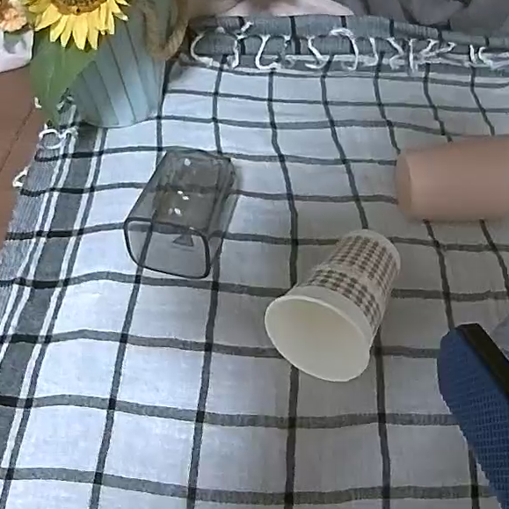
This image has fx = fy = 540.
### in the photo, does the white cup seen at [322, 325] have to go down or up to get to the checked cloth seen at [151, 488]?
(A) down
(B) up
(A) down

### Which horizontal direction should the checked cloth seen at [151, 488] be moved so that it is in the centre of the image, not off to one side?
(A) right
(B) left
(A) right

### Quick one: in the image, is the checked cloth seen at [151, 488] right of the white cup or left of it?
(A) right
(B) left
(B) left

